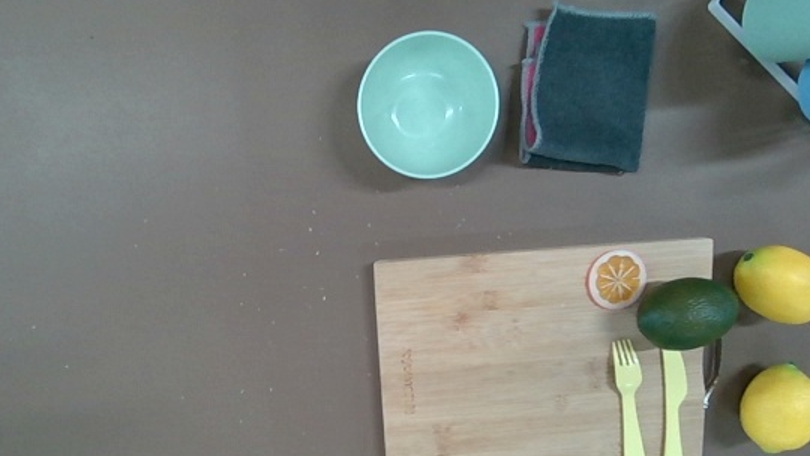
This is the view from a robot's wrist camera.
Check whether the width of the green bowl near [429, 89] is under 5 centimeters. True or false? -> False.
